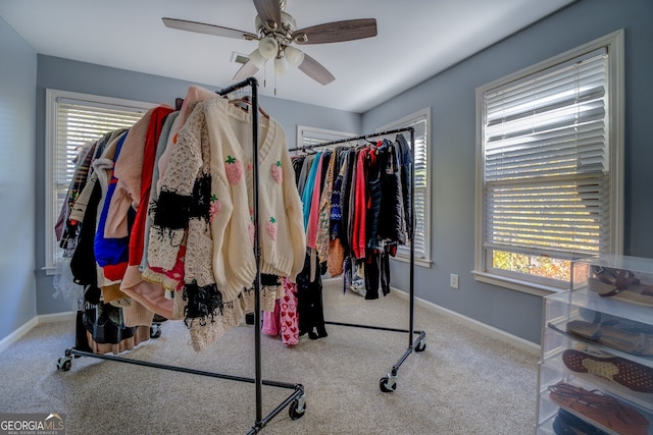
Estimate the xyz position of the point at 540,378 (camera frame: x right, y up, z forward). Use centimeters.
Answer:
(97, -73, 122)

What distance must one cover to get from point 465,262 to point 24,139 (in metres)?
4.02

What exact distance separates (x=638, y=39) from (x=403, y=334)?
2458 mm

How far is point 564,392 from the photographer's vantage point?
3.82 ft

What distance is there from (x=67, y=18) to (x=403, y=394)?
3.46m

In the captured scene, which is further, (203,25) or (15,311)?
(15,311)

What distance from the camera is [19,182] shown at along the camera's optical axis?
2.23 meters

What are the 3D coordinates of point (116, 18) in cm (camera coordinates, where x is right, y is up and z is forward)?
(-154, 146, 198)

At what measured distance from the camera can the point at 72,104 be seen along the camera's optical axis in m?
2.55

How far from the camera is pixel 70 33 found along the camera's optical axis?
7.02 ft

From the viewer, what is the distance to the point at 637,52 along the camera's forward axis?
1545 millimetres

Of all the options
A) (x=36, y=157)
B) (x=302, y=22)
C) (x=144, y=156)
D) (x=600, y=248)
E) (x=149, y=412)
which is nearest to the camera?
(x=144, y=156)

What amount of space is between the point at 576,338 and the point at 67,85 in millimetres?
4149

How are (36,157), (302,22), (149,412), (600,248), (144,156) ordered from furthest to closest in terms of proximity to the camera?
(36,157) > (302,22) > (600,248) > (149,412) > (144,156)

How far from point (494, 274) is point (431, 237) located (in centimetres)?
71

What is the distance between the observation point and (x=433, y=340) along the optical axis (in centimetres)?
222

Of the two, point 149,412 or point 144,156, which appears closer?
point 144,156

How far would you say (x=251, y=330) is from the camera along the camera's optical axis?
2426mm

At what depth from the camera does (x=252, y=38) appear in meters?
1.69

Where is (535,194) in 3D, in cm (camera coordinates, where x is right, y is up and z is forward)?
(157, 18, 202)

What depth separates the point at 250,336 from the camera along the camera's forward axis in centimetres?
231

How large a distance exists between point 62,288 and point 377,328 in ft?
6.68

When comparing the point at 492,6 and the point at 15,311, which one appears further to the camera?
the point at 15,311
